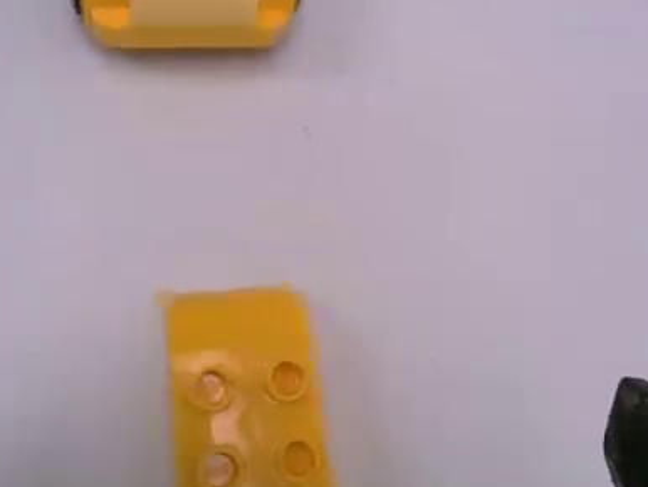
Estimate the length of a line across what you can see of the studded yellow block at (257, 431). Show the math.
True size ≈ 3.0 cm
Endpoints: (175, 437), (324, 427)
Size in the image = √((324 − 175)² + (437 − 427)²) = 149 px
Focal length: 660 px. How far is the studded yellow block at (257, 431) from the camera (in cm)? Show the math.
Depth = focal length × true size / size in the image = 660 × 3.0 / 149 = 13.3 cm
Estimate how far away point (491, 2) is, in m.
0.216
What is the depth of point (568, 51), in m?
0.216
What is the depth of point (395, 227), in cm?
18.2
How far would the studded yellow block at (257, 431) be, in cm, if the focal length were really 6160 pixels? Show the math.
Depth = focal length × true size / size in the image = 6160 × 3.0 / 149 = 124.0 cm
